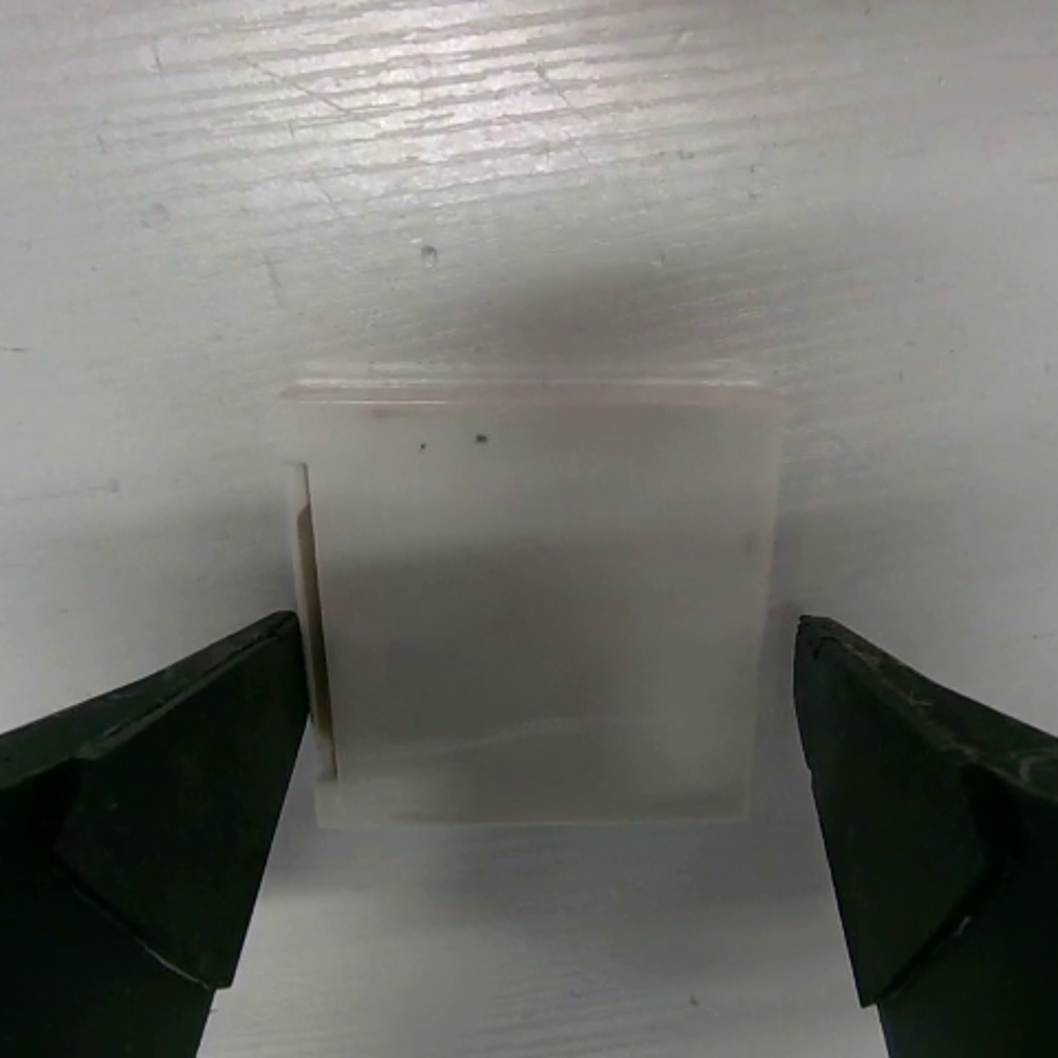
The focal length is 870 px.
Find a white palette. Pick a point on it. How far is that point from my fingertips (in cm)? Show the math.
Where the fingertips would meet: at (549, 635), depth ≈ 14.9 cm
White palette: at (536, 560), depth ≈ 13.9 cm
Ahead = object depth − fingertip depth = 13.9 − 14.9 = -1.0 cm
Right of the fingertips ≈ -0.2 cm
Down from the fingertips ≈ -1.3 cm
Distance = √(ahead² + right² + down²) = √((-1.0)² + (-0.2)² + (-1.3)²) = 1.7 cm
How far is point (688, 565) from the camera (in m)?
0.140
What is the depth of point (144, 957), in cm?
9.4
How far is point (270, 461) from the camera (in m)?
0.140
